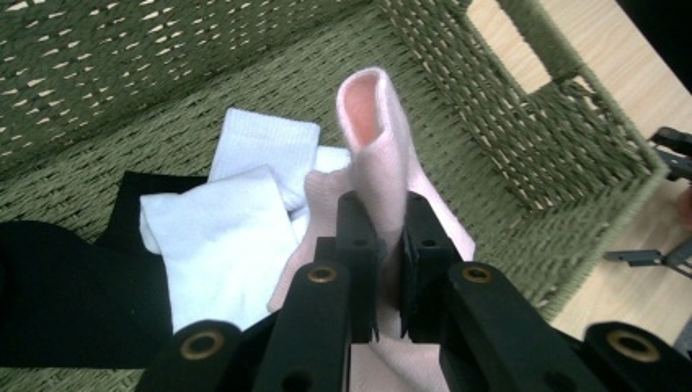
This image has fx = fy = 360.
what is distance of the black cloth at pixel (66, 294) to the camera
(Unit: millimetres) 203 mm
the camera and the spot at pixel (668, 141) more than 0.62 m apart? no
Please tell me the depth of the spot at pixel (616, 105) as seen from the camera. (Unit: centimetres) 22.0 cm
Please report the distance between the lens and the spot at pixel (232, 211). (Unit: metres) 0.228 m
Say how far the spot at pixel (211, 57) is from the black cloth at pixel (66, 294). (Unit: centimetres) 18.2 cm
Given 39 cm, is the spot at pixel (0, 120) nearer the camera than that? yes
